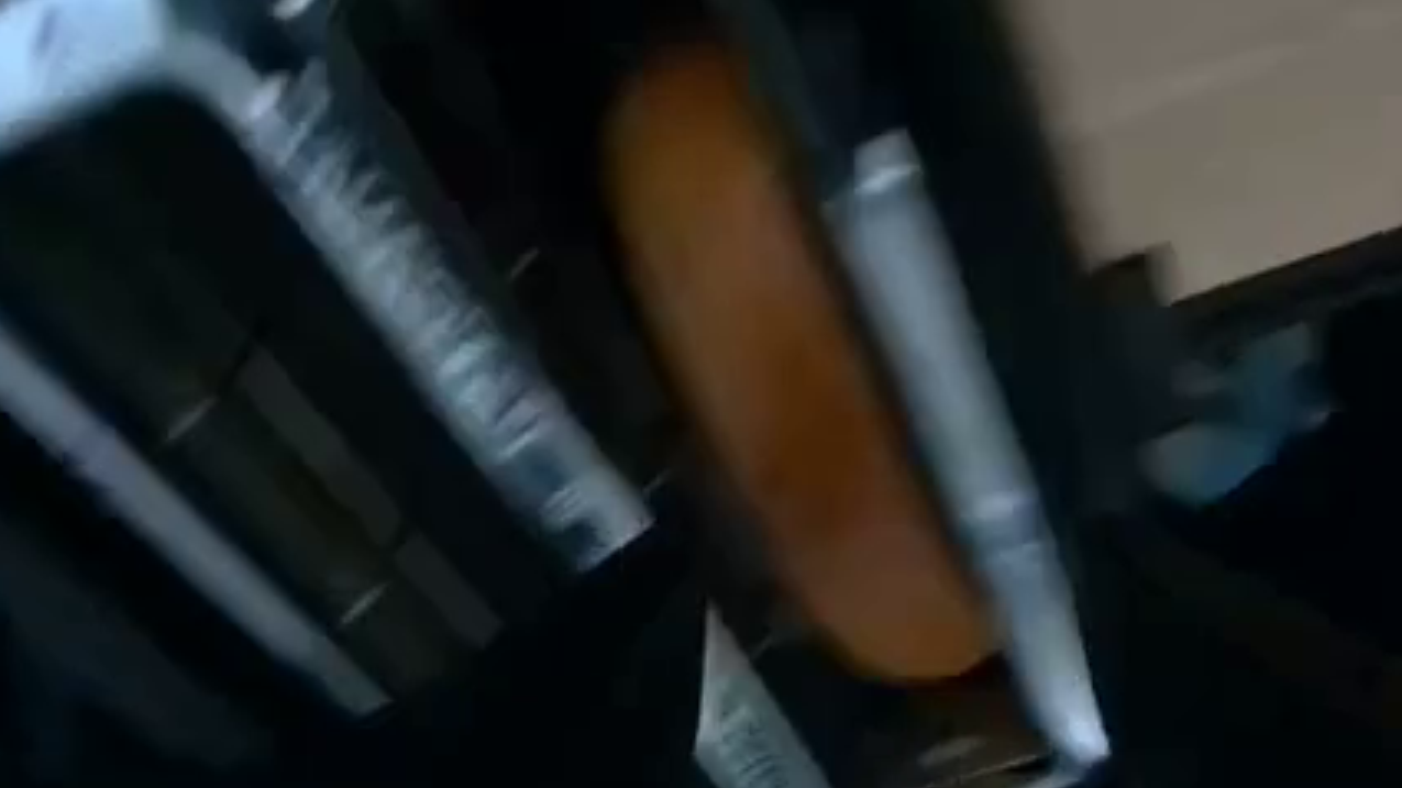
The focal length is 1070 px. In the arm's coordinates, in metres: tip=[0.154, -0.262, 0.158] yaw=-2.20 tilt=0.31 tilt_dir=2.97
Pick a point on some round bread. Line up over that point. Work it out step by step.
Round bread: at (786, 423)
Going straight down, the gripper lands at: (878, 469)
Offset right in the image ≈ -0.010 m
Offset up in the image ≈ 0.007 m
Image right, in the arm's axes = (cos(yaw), sin(yaw)) = (cos(-2.20), sin(-2.20)) = (-0.589, -0.808)
Image up, in the arm's axes = (-sin(yaw), cos(yaw)) = (0.808, -0.589)
Move = offset right × image right + offset up × image up = -0.010 × (-0.589, -0.808) + 0.007 × (0.808, -0.589) = (0.012, 0.004) m
Target = tip + move = (0.154, -0.262) + (0.012, 0.004) = (0.166, -0.258) m
Length of the move = √(0.012² + 0.004²) = 0.013 m
Already lined up (within 0.02 m)? 0.013 < 0.02, so yes
